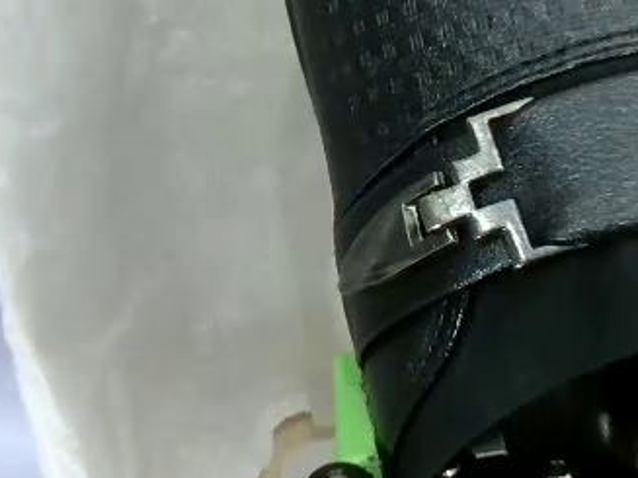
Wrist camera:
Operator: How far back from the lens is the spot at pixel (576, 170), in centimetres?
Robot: 9.3
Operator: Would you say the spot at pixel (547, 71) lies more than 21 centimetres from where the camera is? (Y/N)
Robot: N
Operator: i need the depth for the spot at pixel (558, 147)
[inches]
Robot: 3.7
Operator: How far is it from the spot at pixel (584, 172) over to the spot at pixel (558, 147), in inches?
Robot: 0.2
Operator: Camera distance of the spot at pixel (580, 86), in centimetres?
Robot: 9.5
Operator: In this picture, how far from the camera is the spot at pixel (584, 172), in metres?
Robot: 0.092
